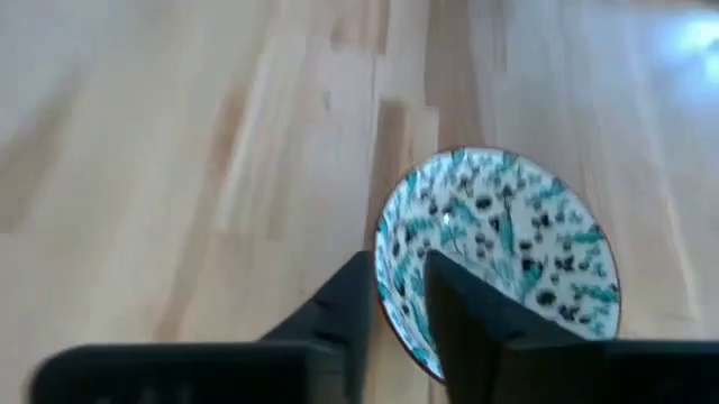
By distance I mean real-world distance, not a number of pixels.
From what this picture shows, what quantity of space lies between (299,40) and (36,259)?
0.676ft

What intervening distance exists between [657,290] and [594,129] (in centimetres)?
12.4

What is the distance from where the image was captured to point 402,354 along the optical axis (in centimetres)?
19.5

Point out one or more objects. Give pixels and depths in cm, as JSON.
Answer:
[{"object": "bowl", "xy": [500, 253], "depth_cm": 20.9}]

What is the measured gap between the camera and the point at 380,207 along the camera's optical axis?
226 mm

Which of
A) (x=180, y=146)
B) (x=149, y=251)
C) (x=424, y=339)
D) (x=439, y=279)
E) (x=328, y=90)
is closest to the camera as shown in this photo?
(x=439, y=279)

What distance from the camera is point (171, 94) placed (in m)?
0.231

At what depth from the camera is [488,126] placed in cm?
26.6

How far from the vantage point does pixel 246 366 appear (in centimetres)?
3.5

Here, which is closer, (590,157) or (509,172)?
(509,172)

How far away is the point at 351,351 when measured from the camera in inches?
2.43

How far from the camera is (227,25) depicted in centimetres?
26.1

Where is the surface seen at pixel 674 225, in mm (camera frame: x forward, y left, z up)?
(260, -221, -17)

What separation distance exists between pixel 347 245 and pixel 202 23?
191mm

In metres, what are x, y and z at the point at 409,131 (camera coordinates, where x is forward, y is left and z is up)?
(0.252, -0.029, 0.048)

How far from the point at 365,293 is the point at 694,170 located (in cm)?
33.4

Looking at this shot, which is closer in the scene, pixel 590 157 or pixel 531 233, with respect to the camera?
pixel 531 233

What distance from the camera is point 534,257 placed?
202 millimetres
